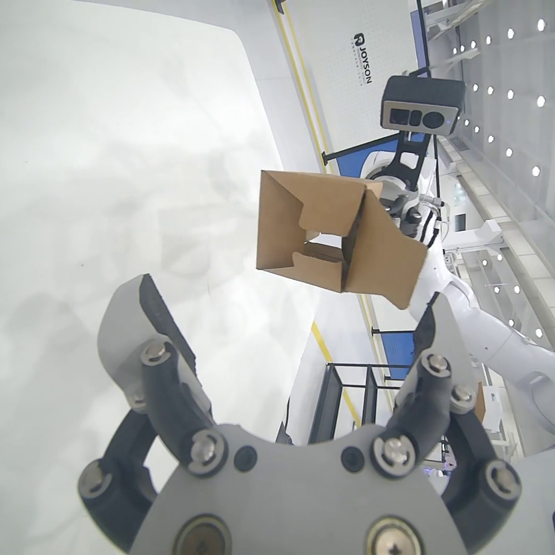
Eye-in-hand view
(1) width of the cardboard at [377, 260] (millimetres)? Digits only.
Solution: 82
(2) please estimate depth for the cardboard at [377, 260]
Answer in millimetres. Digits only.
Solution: 156
